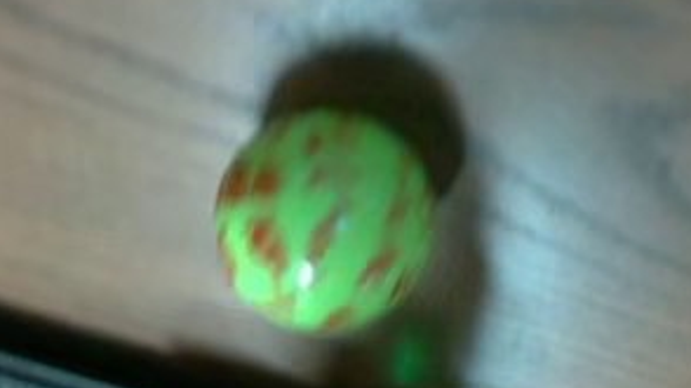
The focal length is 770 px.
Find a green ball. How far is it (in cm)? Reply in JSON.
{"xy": [323, 198], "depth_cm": 20.3}
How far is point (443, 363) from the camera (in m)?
0.309
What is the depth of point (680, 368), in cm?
29.5
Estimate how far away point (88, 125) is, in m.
0.268
